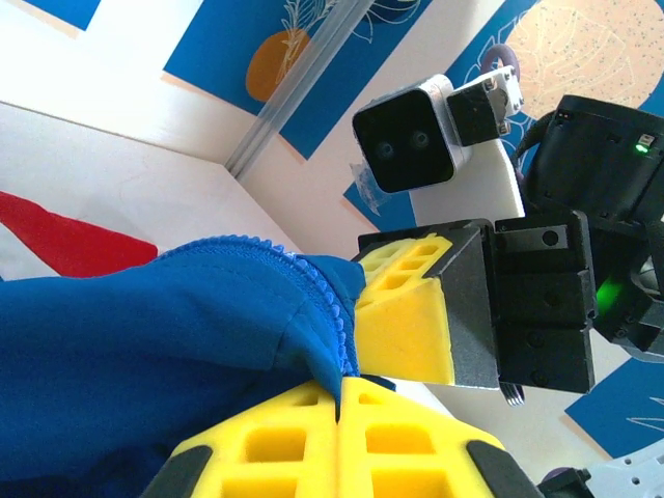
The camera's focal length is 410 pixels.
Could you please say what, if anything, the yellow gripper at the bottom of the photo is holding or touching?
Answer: The gripper is holding a piece of blue fabric.
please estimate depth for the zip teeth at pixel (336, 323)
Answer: Around 10 cm
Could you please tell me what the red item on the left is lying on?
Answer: A white surface
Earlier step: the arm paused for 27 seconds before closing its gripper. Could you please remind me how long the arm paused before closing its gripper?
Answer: The arm paused for 27 seconds.
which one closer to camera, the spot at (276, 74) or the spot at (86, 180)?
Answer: The spot at (86, 180)
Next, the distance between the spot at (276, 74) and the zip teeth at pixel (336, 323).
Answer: Around 82 cm
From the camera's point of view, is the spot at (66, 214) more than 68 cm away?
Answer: No
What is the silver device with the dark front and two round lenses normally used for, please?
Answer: Capturing images
